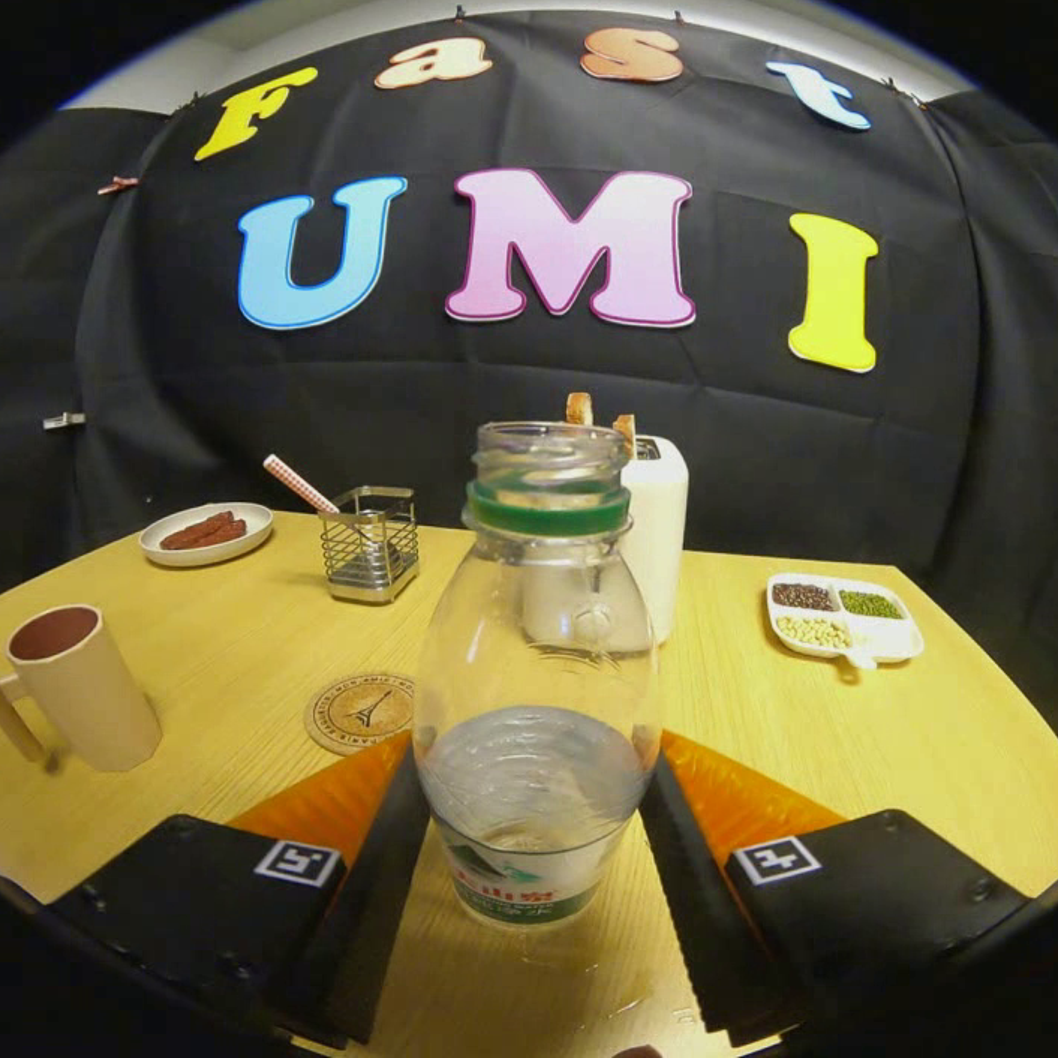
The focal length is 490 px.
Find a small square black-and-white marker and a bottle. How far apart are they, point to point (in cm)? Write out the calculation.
Small square black-and-white marker: pixel (775, 860), depth: about 6.2 cm
Bottle: pixel (535, 711), depth: about 9.3 cm
Gap across the image: about 5.1 cm
Depth gap = 9.3 - 6.2 = 3.1 cm
Total distance = sqrt(gap across the image^2 + depth gap^2) = sqrt(5.1^2 + 3.1^2) = 6.0 cm
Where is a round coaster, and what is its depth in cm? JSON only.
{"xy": [363, 708], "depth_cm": 29.5}
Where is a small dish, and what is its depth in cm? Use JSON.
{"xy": [176, 558], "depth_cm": 51.0}
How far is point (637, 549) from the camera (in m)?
0.342
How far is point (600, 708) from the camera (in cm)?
9.5
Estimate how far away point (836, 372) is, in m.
0.587
